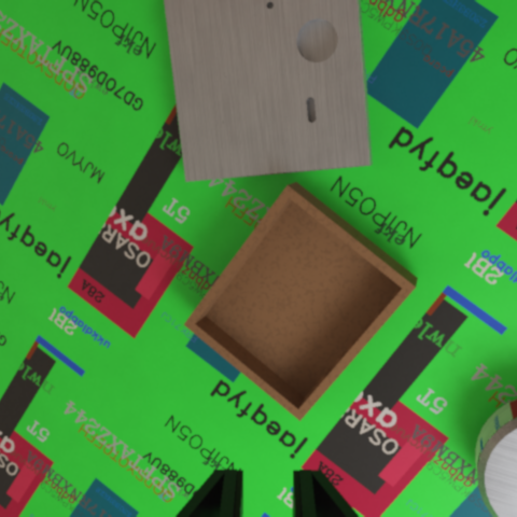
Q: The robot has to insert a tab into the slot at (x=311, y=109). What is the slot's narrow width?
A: 0.5 cm
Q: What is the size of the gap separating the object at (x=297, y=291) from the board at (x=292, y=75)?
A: 0.7 cm
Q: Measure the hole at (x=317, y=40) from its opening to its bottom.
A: 0.8 cm
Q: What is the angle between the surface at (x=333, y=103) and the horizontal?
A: 0 deg
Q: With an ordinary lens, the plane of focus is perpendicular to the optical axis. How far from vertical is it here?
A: 71 deg
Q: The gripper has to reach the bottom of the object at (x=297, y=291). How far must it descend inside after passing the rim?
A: 2.0 cm
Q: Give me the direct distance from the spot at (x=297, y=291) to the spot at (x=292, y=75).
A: 13.4 cm
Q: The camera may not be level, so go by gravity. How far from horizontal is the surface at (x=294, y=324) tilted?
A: 0 deg
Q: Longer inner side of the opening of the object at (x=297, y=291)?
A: 10.3 cm
